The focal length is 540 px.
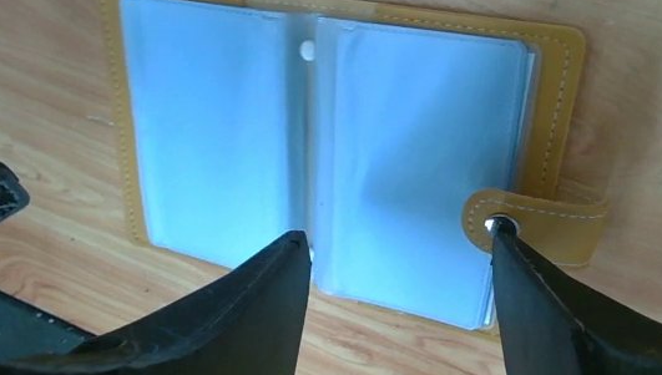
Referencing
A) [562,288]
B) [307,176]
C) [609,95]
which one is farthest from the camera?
[307,176]

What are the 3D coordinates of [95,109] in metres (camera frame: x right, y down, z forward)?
(-0.090, -0.031, 0.220)

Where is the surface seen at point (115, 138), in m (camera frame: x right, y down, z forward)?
(-0.083, -0.019, 0.221)

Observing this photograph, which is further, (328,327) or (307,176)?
(328,327)

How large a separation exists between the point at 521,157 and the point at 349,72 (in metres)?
0.06

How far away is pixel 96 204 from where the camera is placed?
242 mm

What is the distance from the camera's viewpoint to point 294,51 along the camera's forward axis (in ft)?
0.54

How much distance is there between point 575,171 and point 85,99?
18.2cm

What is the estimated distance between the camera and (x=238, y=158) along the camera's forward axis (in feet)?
0.61

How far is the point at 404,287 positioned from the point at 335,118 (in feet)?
0.20

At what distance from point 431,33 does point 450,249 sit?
0.217 feet

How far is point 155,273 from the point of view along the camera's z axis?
0.797 ft

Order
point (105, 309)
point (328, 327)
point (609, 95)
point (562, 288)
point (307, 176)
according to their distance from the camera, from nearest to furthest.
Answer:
point (562, 288) → point (609, 95) → point (307, 176) → point (328, 327) → point (105, 309)

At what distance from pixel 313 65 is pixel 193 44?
42mm

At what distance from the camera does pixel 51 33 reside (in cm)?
21.4

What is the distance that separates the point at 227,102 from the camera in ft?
0.59

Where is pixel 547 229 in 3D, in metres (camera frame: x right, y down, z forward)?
(0.060, 0.012, 0.142)

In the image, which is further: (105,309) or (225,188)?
(105,309)

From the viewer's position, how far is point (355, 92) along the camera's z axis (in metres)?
0.16

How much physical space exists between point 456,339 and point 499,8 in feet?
0.37

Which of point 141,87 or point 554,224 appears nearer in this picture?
point 554,224

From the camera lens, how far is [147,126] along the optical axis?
0.20m

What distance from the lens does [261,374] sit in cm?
10.1
